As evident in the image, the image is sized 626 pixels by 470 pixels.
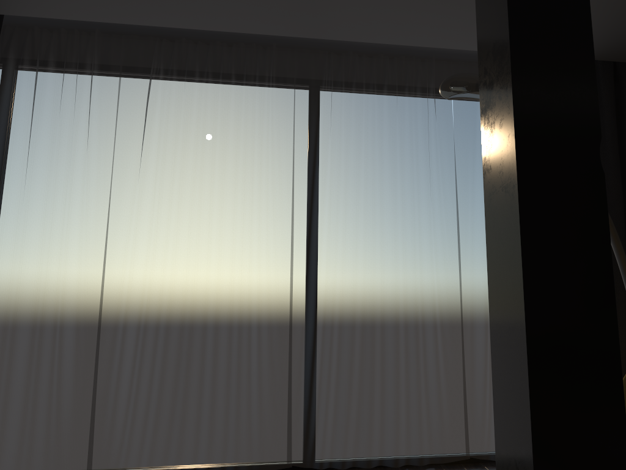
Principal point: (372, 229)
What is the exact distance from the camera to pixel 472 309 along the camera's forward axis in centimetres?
354

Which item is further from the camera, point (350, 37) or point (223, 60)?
point (223, 60)

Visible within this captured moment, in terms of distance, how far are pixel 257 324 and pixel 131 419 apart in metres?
0.86

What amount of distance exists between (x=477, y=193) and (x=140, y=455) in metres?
2.62

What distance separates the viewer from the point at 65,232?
3136 mm

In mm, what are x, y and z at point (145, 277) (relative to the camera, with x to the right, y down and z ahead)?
(-1367, 288, 3238)

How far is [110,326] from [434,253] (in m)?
2.03

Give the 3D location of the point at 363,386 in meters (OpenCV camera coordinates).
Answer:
(-0.05, 0.97, 3.32)

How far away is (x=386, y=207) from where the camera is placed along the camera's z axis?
3549mm

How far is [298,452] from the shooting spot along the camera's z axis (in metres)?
3.18

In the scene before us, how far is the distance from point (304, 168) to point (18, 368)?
1.99 meters

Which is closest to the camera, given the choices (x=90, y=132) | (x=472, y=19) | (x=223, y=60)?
(x=472, y=19)

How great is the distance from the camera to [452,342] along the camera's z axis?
3.45 metres

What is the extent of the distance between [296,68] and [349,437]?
2.39m

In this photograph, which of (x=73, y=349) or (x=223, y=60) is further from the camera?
(x=223, y=60)

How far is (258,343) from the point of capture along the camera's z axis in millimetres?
3208

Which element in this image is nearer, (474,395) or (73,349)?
(73,349)

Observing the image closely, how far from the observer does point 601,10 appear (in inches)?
114

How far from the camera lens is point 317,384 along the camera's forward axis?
10.7 ft

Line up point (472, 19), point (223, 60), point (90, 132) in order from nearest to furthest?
point (472, 19)
point (90, 132)
point (223, 60)

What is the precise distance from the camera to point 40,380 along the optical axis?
3.01m

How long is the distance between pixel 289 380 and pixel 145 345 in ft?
2.82

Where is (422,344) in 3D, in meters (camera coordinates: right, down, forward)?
(0.32, 0.73, 3.44)
